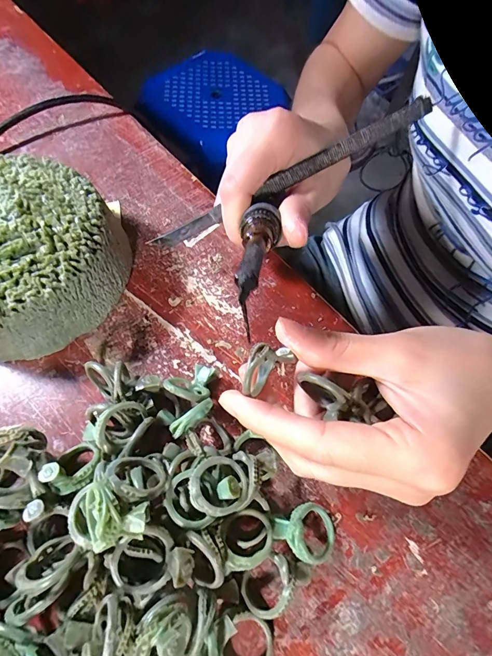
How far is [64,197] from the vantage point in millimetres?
184

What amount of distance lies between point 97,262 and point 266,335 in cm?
9.8

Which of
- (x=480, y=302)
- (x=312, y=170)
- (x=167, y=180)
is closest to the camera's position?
(x=312, y=170)

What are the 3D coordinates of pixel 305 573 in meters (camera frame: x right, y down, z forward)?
(0.025, 0.104, 0.151)

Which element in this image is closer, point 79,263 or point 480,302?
point 79,263

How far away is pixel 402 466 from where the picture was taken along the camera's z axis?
0.122m

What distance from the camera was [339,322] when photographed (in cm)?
20.8

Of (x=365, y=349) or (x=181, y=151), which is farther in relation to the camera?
(x=181, y=151)

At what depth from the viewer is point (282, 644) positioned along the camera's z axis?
146 mm

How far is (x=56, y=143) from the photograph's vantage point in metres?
0.260

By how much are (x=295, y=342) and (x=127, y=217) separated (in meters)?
0.156

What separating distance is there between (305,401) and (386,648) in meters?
0.105

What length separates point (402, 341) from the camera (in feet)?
0.475

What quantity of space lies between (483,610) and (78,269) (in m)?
0.239

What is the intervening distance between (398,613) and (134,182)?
0.282 meters

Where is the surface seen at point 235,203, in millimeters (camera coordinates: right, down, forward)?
(-5, -63, 181)

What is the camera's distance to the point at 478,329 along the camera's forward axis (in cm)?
28.8

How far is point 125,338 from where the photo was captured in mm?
199

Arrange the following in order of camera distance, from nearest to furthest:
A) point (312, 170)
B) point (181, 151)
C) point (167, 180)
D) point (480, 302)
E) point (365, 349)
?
point (365, 349) → point (312, 170) → point (167, 180) → point (480, 302) → point (181, 151)

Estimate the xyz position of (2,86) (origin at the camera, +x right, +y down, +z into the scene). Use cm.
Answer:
(-19.3, -19.1, 28.1)

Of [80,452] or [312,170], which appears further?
[312,170]

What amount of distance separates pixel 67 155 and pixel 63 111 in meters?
0.042

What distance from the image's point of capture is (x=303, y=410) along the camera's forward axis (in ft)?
0.528
